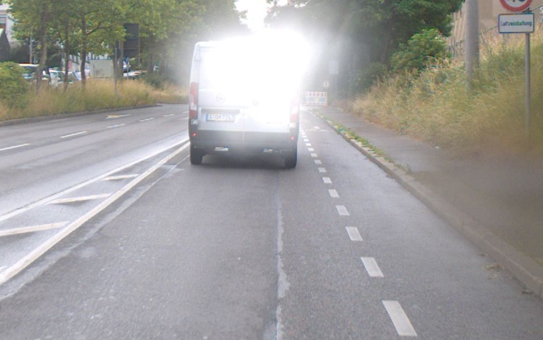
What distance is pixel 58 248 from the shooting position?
8923mm

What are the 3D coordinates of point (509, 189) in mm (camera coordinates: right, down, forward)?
(3190, 239, 13978)

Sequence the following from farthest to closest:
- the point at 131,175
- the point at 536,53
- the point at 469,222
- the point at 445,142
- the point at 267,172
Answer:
1. the point at 536,53
2. the point at 445,142
3. the point at 267,172
4. the point at 131,175
5. the point at 469,222

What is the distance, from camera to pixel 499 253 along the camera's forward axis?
9.50m

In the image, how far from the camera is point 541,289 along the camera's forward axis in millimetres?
8054

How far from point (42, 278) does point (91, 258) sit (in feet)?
2.81

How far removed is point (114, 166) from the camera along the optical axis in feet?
56.6

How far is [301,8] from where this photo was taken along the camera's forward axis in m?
60.4

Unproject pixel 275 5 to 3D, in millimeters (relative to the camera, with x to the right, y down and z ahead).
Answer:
(254, -9478, 61201)

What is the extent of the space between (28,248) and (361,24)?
1947 inches

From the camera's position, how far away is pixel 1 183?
14.5 m

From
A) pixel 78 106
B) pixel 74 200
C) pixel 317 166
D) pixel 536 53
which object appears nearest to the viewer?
pixel 74 200

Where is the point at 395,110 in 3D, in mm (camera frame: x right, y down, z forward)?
(4235, -1954, 35207)

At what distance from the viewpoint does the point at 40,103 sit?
3867cm

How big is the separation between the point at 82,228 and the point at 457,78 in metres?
21.7

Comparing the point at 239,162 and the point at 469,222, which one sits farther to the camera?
the point at 239,162

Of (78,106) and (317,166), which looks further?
(78,106)

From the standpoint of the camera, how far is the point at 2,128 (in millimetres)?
28996

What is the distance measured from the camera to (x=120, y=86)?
5814cm

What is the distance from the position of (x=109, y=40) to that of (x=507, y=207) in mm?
39872

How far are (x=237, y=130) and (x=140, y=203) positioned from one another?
5.79m

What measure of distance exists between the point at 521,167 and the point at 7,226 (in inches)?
376

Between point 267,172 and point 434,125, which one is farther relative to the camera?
point 434,125
